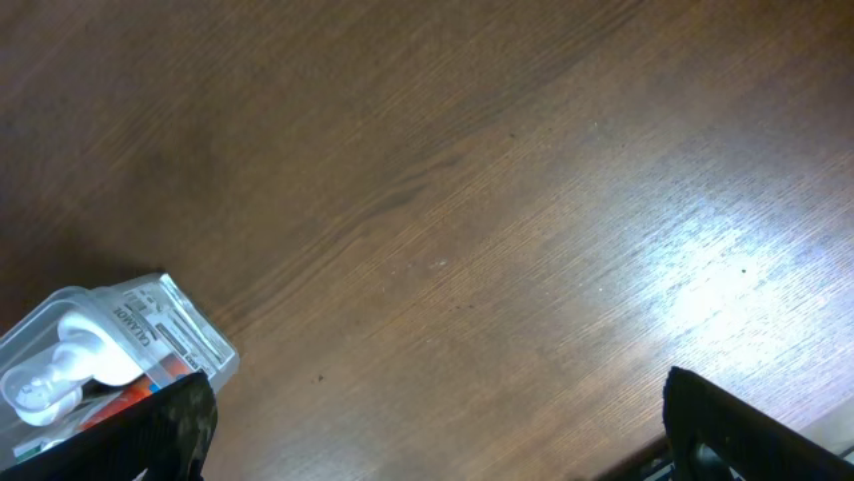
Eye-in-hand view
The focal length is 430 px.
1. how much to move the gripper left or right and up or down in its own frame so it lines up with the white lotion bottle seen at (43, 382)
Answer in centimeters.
left: 23.4 centimeters, down: 11.8 centimeters
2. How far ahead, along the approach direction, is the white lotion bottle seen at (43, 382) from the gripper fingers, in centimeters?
13.0 centimeters
